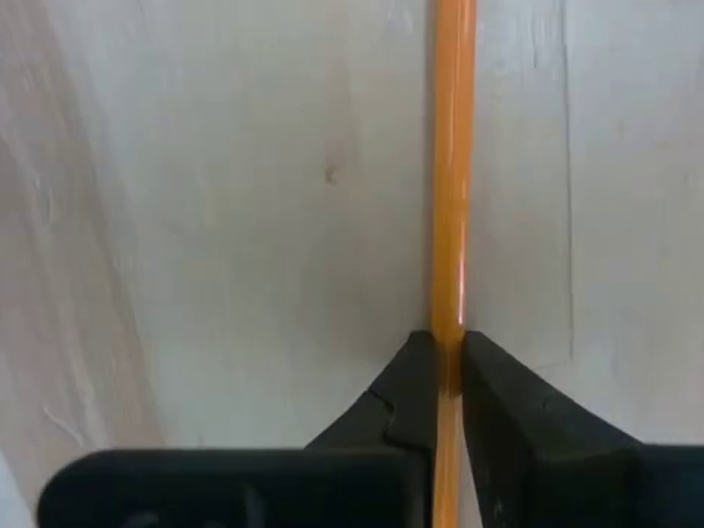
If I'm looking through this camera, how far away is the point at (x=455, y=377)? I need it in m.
0.095 m
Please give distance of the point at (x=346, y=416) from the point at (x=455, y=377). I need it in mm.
35 mm
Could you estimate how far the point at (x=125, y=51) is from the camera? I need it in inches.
3.1 in
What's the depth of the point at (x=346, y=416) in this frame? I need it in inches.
2.6 in
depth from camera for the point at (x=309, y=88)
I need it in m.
0.081 m
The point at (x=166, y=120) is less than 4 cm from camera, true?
no
